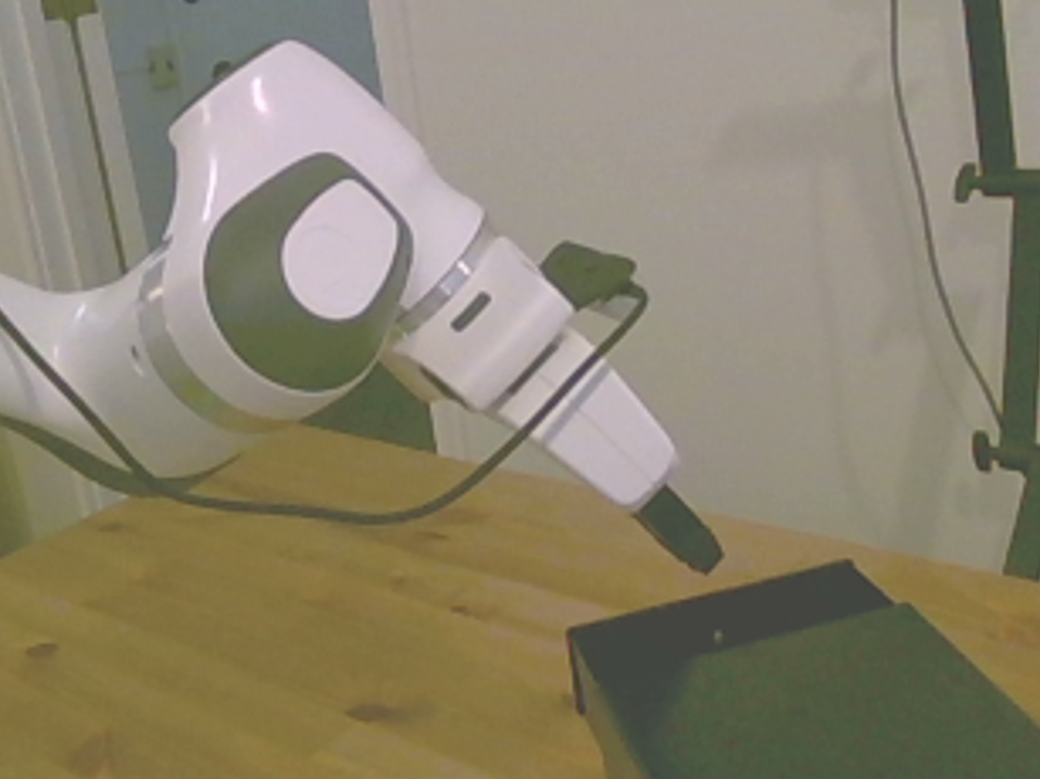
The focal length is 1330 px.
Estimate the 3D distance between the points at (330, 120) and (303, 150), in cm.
2.3
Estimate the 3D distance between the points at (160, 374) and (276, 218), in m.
0.081
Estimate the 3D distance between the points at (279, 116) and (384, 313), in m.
0.100
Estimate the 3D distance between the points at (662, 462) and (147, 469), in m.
0.226
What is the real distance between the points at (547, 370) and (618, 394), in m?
0.032
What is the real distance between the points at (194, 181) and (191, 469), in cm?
12.8
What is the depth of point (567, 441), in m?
0.569
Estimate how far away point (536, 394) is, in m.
0.571
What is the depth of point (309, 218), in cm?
53.1
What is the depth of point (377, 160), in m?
0.589
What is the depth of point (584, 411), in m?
0.570
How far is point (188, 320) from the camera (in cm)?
51.8
